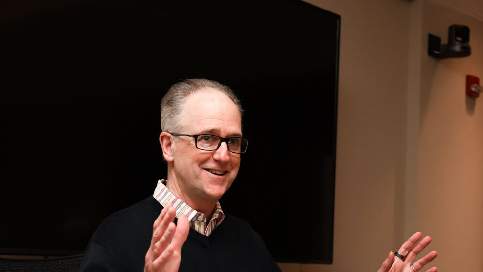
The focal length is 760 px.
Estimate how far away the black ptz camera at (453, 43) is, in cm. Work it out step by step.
Edge pixels: (428, 41), (469, 41)
True size ≈ 24.6 cm
Apparent size = 469 − 428 = 41 px
Depth = focal length × true size / apparent size = 760 × 24.6 / 41 = 456.0 cm
